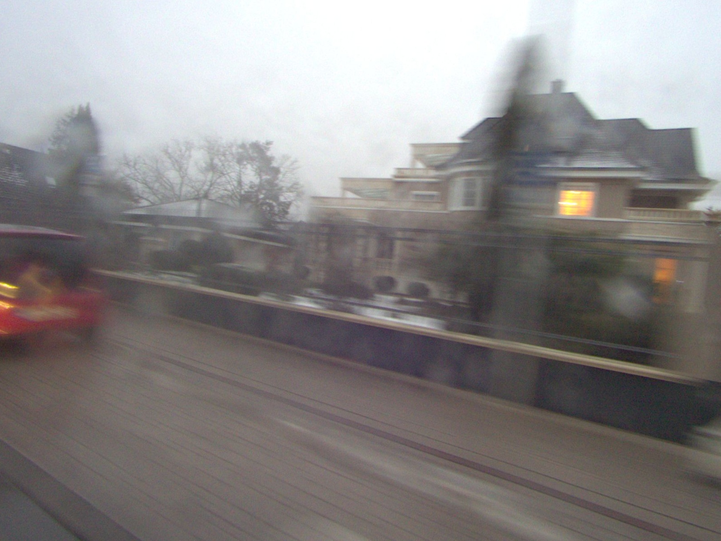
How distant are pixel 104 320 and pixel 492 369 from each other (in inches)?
198

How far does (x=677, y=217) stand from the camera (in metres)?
22.7

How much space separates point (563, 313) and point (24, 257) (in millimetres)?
8335

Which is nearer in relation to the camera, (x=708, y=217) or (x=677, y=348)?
(x=708, y=217)

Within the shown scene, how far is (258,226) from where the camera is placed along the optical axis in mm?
8139

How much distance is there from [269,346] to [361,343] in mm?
1605

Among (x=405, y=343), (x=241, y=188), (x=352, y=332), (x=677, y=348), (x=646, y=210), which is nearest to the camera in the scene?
(x=677, y=348)

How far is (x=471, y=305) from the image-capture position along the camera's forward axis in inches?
273

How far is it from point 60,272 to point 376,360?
166 inches

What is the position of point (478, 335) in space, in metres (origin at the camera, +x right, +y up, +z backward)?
(1.84, -0.98, -6.90)

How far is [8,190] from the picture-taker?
108 feet

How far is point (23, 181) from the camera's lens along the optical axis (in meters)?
34.7

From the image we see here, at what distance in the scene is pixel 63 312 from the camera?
17.2ft

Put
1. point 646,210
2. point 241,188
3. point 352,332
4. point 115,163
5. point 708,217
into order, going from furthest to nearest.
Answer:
1. point 241,188
2. point 646,210
3. point 115,163
4. point 352,332
5. point 708,217

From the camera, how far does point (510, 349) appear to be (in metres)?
5.50

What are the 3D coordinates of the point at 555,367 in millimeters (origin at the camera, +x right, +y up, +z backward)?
(2316, -1104, -5266)

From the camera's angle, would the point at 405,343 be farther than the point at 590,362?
Yes

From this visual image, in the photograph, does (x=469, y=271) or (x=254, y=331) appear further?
(x=254, y=331)

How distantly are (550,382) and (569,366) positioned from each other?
286 mm

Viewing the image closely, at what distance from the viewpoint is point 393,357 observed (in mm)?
6444

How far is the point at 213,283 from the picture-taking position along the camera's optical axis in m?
10.2

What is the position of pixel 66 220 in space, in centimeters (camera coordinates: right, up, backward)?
(-774, 125, -1167)

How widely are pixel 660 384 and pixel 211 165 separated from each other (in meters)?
55.0
